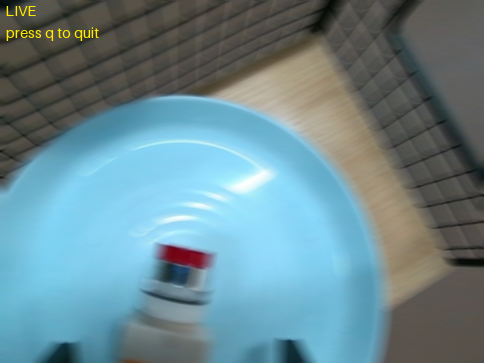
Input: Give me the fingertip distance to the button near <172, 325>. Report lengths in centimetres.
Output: 1.2 cm
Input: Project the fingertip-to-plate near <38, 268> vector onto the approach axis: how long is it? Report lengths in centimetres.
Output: 1.1 cm
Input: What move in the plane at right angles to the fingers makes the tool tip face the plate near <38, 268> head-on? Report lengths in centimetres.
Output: Left by 7.1 cm, then up by 3.6 cm
